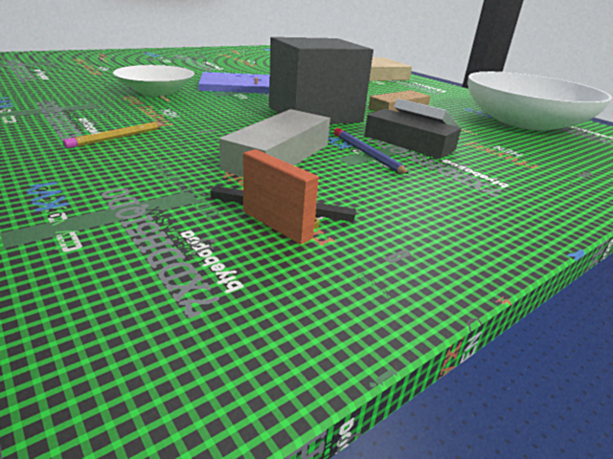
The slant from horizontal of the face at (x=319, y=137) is 90 degrees.
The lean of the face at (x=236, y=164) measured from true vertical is 0 degrees.
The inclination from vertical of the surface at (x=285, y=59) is 0 degrees.
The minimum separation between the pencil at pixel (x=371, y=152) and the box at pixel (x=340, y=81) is 1.5 inches.
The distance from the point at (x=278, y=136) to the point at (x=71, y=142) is 7.9 inches.
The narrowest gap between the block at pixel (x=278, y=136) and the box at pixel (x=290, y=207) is 1.8 inches.
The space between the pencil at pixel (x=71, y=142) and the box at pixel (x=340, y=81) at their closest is 5.8 inches.
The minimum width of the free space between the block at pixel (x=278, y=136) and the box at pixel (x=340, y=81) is 1.3 inches.
